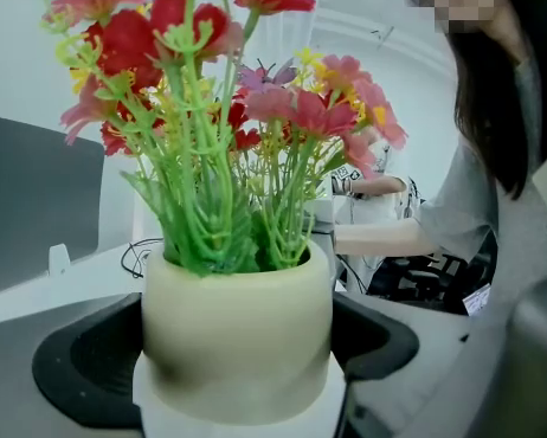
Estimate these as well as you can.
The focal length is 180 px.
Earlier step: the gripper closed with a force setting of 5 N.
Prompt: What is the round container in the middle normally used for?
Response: Holding plants or flowers.

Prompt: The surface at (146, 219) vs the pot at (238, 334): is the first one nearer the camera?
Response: no

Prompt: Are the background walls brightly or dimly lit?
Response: The background walls are brightly lit.

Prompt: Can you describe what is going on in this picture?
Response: A pale cream pot holding red, pink and yellow flowers with green stems is close to the camera, with dark gripper parts on both sides of it. Behind it is a bright room with white walls, and a person with long dark hair and a grey top is on the right. Another person's arm can be partly seen further back.

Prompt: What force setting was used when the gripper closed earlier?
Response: The gripper closed with a force setting of 5 N.

